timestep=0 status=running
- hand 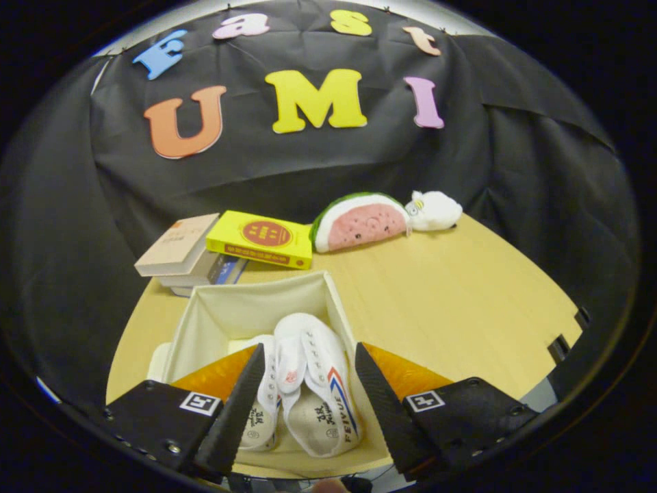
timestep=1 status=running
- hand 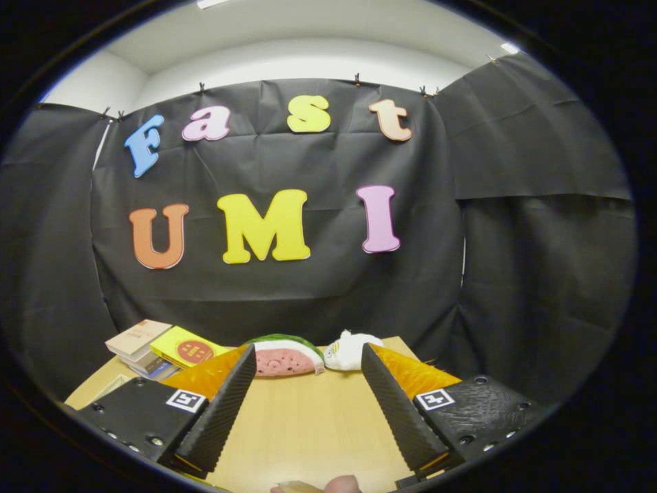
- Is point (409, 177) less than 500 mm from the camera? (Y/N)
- N.
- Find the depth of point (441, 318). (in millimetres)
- Roughly 951 mm from the viewpoint.
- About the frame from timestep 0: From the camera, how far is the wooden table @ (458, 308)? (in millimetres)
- Close to 379 mm.
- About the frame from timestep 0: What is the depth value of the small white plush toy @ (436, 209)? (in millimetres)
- 608 mm from the camera.
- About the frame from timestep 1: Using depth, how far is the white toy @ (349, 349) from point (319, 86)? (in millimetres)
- Straight line: 1251 mm.
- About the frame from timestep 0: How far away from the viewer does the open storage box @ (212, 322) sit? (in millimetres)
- Looks like 297 mm.
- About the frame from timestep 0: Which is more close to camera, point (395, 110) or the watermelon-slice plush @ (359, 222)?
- That would be the watermelon-slice plush @ (359, 222).
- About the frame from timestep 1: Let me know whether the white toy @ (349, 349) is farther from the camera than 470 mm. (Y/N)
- Y.
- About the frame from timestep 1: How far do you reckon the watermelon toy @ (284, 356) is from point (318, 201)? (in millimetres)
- Approximately 635 mm.
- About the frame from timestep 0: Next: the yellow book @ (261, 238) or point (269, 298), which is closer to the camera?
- That would be point (269, 298).
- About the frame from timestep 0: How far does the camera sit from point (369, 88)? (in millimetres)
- Roughly 620 mm.
